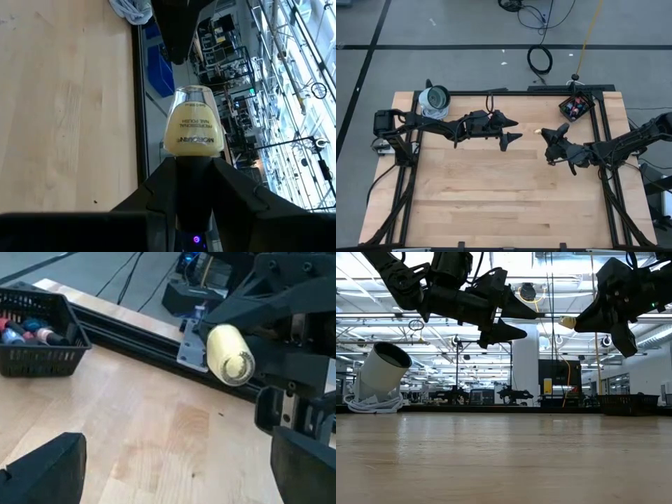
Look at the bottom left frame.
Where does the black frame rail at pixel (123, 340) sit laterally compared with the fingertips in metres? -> 0.047 metres to the left
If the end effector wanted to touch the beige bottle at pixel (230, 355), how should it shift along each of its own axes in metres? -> 0.029 metres to the right / 0.012 metres up / 0.055 metres forward
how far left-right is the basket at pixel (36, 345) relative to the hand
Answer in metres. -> 0.146 metres to the left
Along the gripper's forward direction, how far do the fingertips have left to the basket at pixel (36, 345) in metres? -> 0.307 metres
